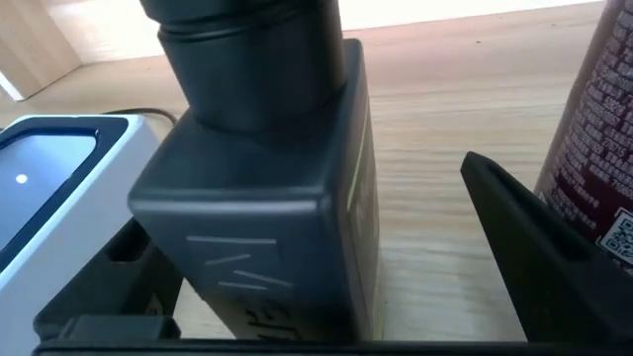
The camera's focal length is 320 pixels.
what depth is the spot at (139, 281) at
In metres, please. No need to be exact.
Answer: 0.07 metres.
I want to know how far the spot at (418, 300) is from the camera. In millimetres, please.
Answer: 135 millimetres.
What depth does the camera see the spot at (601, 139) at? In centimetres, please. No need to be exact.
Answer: 7 centimetres.
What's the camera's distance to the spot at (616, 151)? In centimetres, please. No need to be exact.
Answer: 7 centimetres.
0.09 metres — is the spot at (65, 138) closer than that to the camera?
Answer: No.
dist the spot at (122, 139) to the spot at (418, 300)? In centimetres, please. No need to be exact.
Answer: 15 centimetres.
